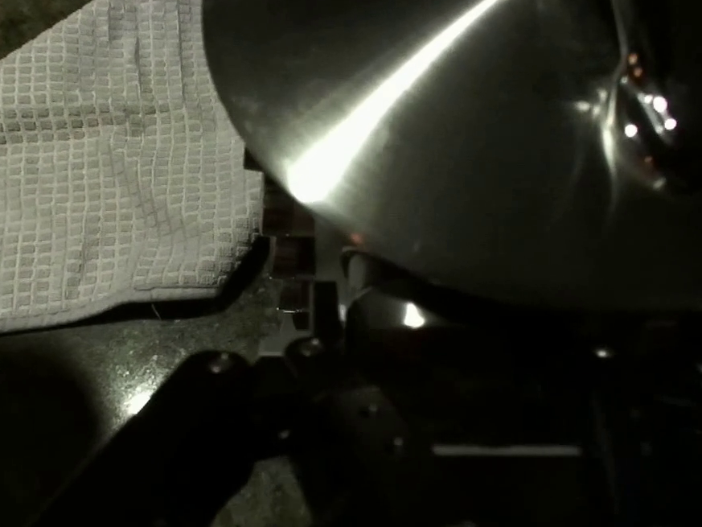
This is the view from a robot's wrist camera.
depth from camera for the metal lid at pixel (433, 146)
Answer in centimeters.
Roughly 12.5 centimeters.
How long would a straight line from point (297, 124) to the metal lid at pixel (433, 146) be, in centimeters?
Roughly 3.0 centimeters.
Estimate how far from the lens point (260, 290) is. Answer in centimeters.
Roughly 47.3 centimeters.
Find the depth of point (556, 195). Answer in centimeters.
Roughly 12.0 centimeters.
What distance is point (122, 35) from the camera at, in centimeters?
Roughly 56.1 centimeters.
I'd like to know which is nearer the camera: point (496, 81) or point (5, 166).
Point (496, 81).
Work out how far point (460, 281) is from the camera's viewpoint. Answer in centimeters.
Roughly 12.0 centimeters.
